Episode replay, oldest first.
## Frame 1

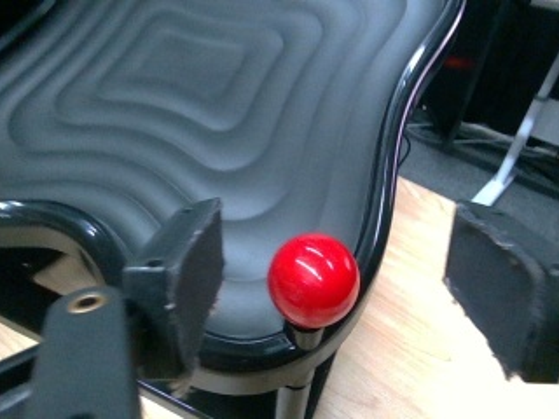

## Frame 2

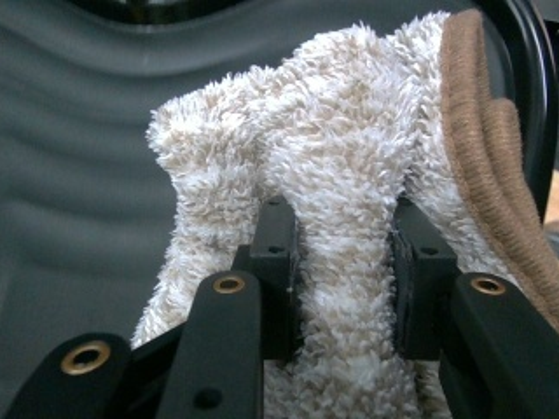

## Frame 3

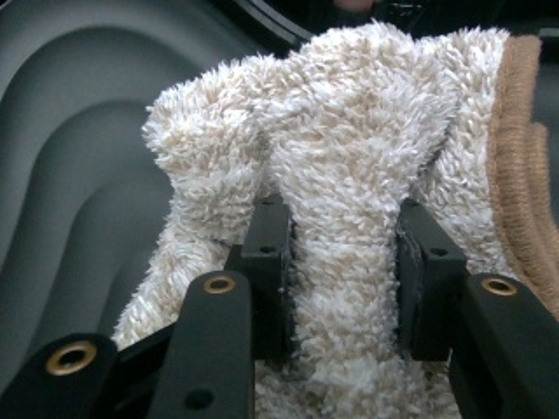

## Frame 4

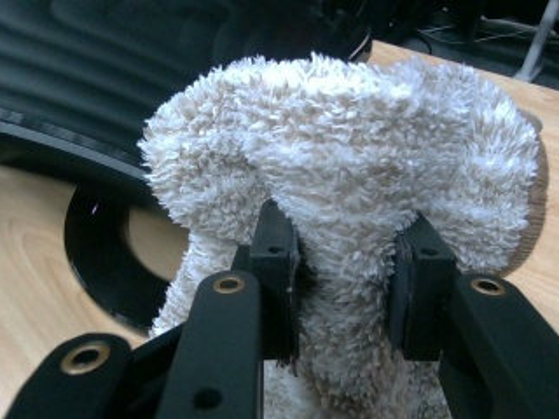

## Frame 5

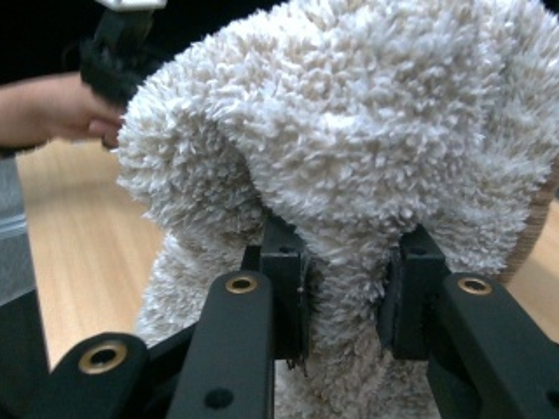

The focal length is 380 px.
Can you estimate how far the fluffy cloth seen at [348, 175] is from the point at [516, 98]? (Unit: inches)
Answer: Approx. 2.3 inches.
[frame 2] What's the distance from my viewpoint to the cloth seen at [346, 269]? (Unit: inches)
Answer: Approx. 3.5 inches.
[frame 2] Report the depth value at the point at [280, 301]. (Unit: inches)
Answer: Approx. 3.2 inches.
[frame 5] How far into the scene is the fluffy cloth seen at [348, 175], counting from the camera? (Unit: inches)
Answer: Approx. 3.2 inches.
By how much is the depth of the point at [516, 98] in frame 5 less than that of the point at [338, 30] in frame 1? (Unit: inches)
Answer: 4.4 inches.
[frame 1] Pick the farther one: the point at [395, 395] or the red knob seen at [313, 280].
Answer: The point at [395, 395].
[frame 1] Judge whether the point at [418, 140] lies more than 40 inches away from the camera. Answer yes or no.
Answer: Yes.
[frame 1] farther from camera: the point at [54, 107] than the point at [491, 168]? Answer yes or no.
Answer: No.
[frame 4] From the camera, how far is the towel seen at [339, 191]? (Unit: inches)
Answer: Approx. 3.4 inches.
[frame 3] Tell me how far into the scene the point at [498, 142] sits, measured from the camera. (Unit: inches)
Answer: Approx. 3.9 inches.
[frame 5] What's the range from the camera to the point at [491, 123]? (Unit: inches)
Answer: Approx. 4.1 inches.
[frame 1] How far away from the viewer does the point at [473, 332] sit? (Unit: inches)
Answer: Approx. 10.8 inches.
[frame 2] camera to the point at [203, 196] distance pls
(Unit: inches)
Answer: Approx. 4.4 inches.
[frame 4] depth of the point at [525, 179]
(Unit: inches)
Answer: Approx. 3.5 inches.
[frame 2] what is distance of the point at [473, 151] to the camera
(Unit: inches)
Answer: Approx. 3.7 inches.
